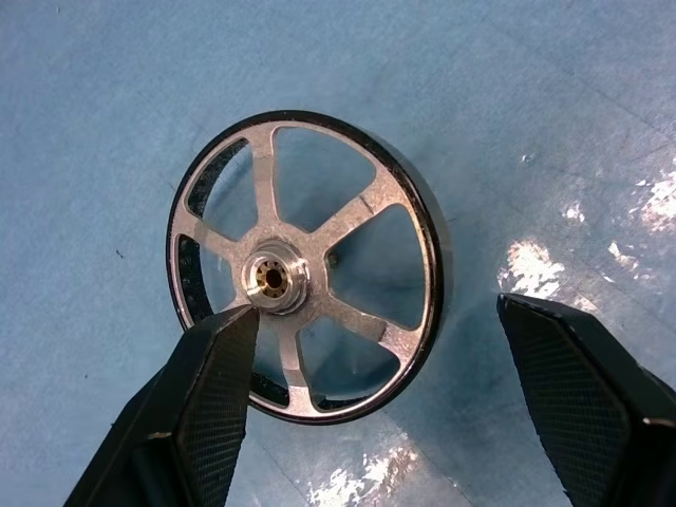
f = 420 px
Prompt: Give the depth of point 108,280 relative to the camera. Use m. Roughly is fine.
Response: It's 0.16 m away.

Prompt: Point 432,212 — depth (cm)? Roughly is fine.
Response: About 10 cm from the camera.

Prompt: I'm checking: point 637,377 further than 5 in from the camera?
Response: no

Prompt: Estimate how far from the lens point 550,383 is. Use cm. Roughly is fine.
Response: The camera is 8 cm from point 550,383.

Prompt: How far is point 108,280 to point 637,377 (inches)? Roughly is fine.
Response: 6 in

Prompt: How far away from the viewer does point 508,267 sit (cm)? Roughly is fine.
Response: 11 cm or so.

